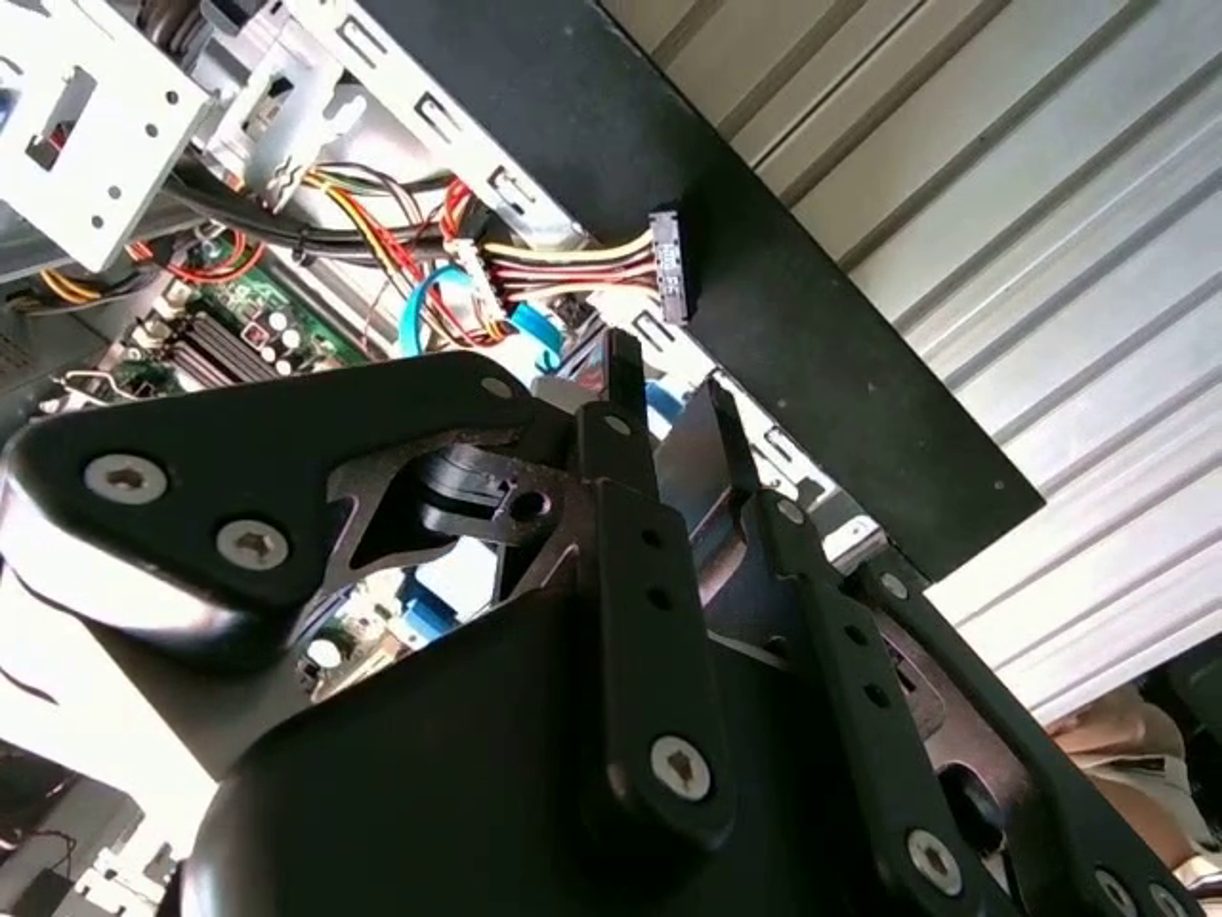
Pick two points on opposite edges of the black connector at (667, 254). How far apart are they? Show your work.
Physical size ~ 2.4 cm
Endpoints: (662, 210), (677, 326)
Apparent size = sqrt((677 - 662)**2 + (326 - 210)**2) = 117 px
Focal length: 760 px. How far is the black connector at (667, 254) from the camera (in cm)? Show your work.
Depth = focal length * physical size / apparent size = 760 * 2.4 / 117 = 15.6 cm
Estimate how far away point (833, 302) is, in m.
0.174
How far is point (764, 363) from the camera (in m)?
0.182
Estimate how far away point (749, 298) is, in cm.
17.5
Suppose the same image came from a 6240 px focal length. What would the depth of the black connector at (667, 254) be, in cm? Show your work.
Depth = focal length * physical size / apparent size = 6240 * 2.4 / 117 = 128.0 cm
